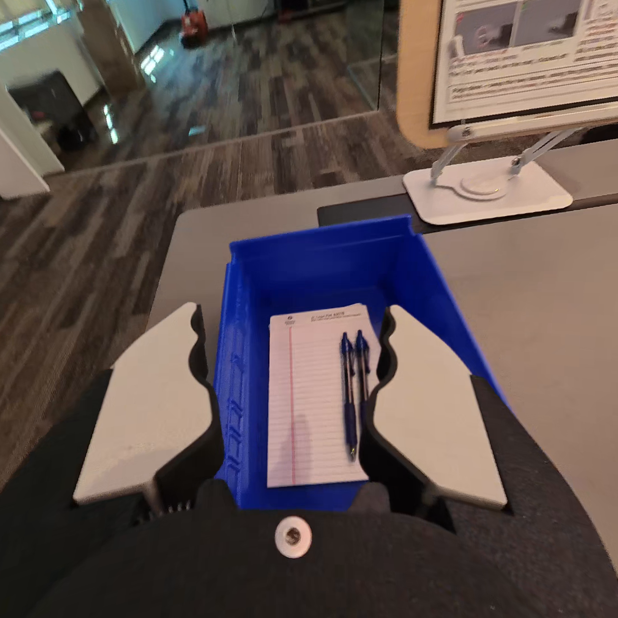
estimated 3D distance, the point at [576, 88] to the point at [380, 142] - 209.0 centimetres
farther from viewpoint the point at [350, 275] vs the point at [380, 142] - the point at [380, 142]
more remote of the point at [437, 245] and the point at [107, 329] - the point at [107, 329]
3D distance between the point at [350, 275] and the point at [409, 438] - 35.0 centimetres
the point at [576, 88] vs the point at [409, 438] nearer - the point at [409, 438]
